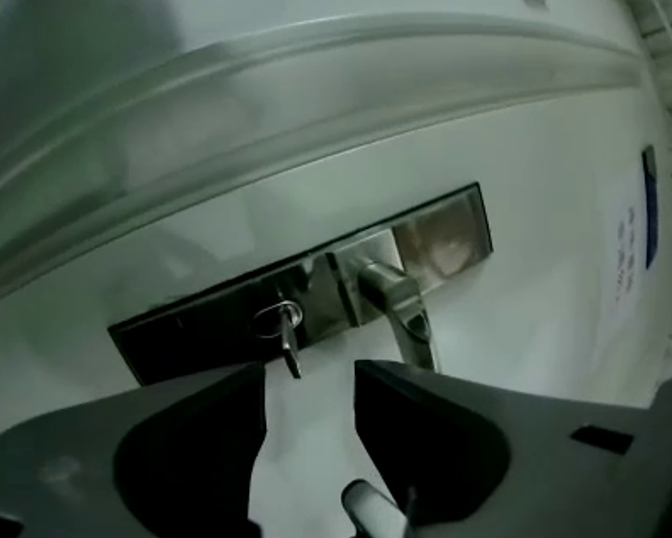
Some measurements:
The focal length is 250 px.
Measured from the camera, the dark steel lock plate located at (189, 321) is 16.0 cm away.
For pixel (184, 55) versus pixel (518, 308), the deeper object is pixel (518, 308).
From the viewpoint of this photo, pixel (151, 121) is 13.4 cm away.
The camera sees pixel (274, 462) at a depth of 21.6 cm.
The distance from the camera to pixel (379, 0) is 15.7 cm.
